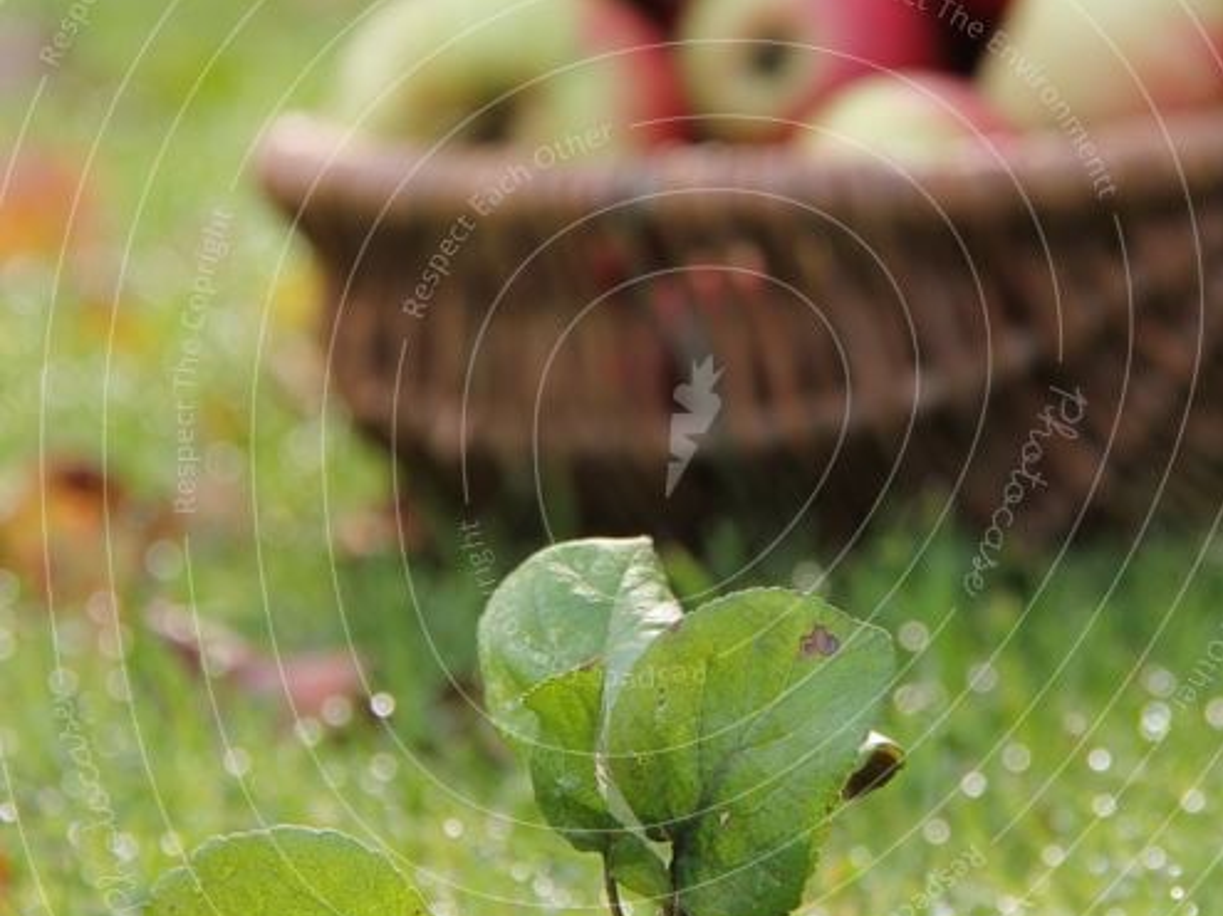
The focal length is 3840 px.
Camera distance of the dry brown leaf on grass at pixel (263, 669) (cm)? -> 82.0
